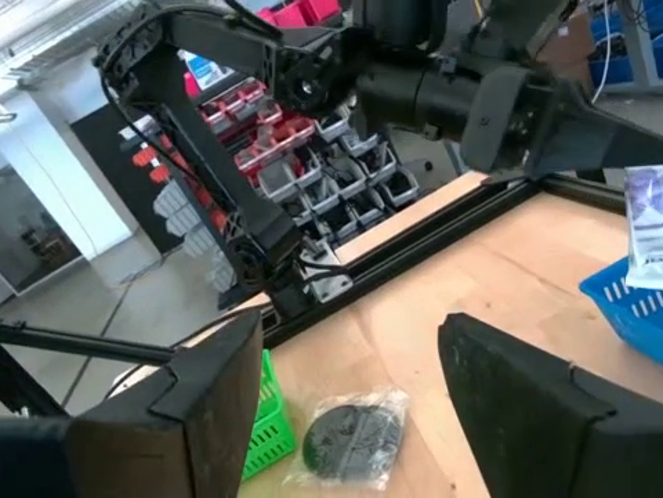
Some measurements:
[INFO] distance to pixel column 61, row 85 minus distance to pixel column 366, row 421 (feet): 13
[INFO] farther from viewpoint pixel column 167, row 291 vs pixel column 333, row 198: pixel column 167, row 291
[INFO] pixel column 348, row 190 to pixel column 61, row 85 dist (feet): 12
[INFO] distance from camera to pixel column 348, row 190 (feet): 7
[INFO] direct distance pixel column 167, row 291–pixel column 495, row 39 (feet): 12
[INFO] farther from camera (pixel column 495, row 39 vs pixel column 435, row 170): pixel column 435, row 170
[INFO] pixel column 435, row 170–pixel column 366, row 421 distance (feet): 10
